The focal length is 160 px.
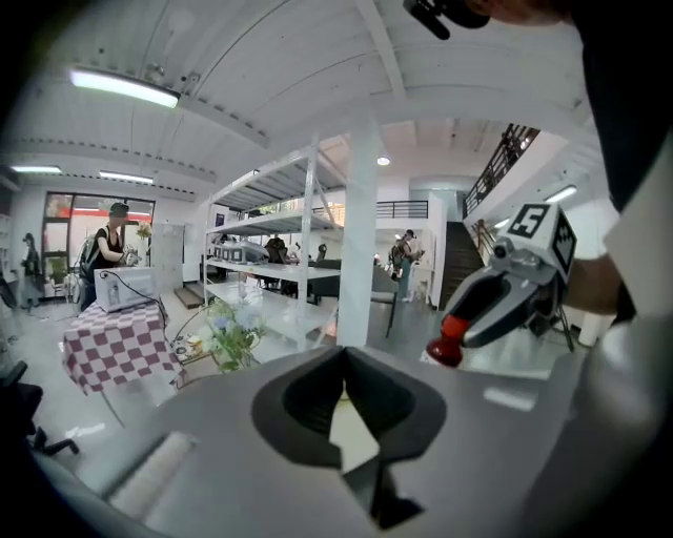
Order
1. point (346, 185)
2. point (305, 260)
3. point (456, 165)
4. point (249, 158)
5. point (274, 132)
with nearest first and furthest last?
point (305, 260) → point (346, 185) → point (274, 132) → point (249, 158) → point (456, 165)

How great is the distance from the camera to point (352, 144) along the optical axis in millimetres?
1271

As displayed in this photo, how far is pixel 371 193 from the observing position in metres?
1.289

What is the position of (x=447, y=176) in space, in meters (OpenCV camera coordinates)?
(4.739, -4.094, 5.649)

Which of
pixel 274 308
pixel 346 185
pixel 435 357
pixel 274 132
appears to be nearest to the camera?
pixel 435 357

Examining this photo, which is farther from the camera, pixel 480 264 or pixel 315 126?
pixel 480 264

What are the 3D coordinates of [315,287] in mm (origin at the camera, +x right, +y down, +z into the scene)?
(-267, 212, 1732)

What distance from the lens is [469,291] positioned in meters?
0.173

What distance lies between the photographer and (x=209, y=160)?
2.180 m

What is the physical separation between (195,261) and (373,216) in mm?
5197

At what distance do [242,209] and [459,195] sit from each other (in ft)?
29.053

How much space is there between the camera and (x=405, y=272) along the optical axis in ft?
11.052

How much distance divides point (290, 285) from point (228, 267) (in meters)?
0.933

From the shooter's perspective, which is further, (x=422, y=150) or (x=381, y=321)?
(x=422, y=150)

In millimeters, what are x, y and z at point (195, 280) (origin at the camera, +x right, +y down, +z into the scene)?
(-4321, 351, 3754)

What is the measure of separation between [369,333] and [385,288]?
0.641m

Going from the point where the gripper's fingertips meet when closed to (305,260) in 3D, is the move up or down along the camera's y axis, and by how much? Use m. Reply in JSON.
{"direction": "up", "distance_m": 0.105}

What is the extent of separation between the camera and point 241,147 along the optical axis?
6.626 ft

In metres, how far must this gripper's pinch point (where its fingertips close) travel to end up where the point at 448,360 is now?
0.115

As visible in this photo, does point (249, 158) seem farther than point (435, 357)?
Yes

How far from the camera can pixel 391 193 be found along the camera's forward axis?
6.838 meters

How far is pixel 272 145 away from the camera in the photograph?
6.120 ft

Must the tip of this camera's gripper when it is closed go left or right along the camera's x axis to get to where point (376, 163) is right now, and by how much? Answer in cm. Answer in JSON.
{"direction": "right", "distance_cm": 33.6}

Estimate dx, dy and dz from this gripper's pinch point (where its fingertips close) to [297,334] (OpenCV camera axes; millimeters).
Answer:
(-309, 413, 932)

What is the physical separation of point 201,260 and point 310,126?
4.772 metres

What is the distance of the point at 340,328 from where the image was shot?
1373mm

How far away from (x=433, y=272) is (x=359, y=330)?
2454 millimetres
